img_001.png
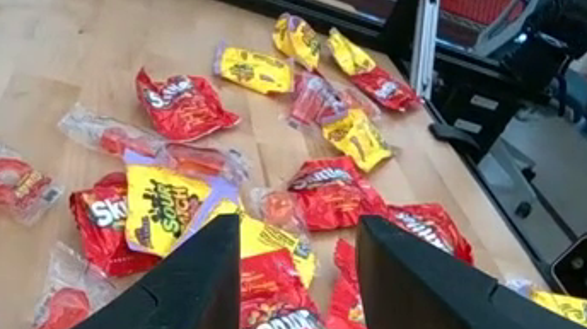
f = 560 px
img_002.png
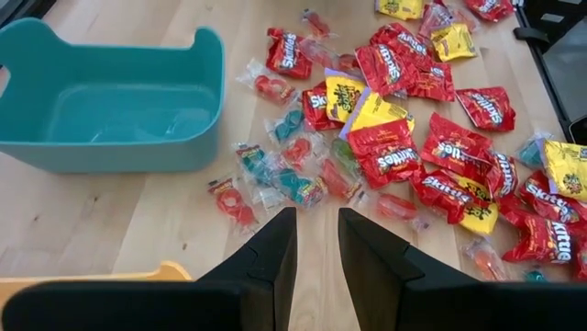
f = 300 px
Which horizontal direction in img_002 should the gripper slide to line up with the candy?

Right

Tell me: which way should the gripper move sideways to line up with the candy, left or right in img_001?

Left

